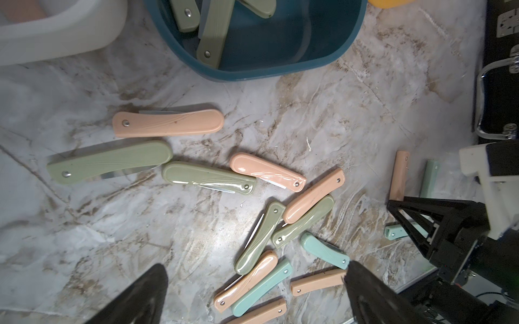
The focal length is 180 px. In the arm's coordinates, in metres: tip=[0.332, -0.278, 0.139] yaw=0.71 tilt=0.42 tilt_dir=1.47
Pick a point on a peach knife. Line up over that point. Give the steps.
Peach knife: at (247, 164)
Spot straight below the gripper: (222, 194)
Offset right in the image ~ 0.027 m
Offset up in the image ~ 0.034 m
Image right, in the arm's axes = (cos(yaw), sin(yaw)) = (cos(0.71), sin(0.71)) = (0.758, 0.652)
Image up, in the arm's axes = (-sin(yaw), cos(yaw)) = (-0.652, 0.758)
Move = offset right * image right + offset up * image up = 0.027 * (0.758, 0.652) + 0.034 * (-0.652, 0.758) = (-0.002, 0.043) m
New position = tip + move = (0.332, -0.278) + (-0.002, 0.043) = (0.330, -0.235) m
Distance to move = sqrt((-0.002)**2 + 0.043**2) = 0.043 m
Lined up before the move (within 0.02 m)? 0.043 >= 0.02, so no
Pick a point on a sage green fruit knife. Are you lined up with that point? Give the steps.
Sage green fruit knife: at (132, 159)
Spot straight below the gripper: (222, 194)
Offset right in the image ~ -0.084 m
Offset up in the image ~ 0.043 m
Image right, in the arm's axes = (cos(yaw), sin(yaw)) = (cos(0.71), sin(0.71)) = (0.758, 0.652)
Image up, in the arm's axes = (-sin(yaw), cos(yaw)) = (-0.652, 0.758)
Move = offset right * image right + offset up * image up = -0.084 * (0.758, 0.652) + 0.043 * (-0.652, 0.758) = (-0.092, -0.022) m
New position = tip + move = (0.332, -0.278) + (-0.092, -0.022) = (0.240, -0.300) m
Distance to move = sqrt((-0.092)**2 + (-0.022)**2) = 0.095 m
Lined up (within 0.02 m)? 0.095 >= 0.02, so no
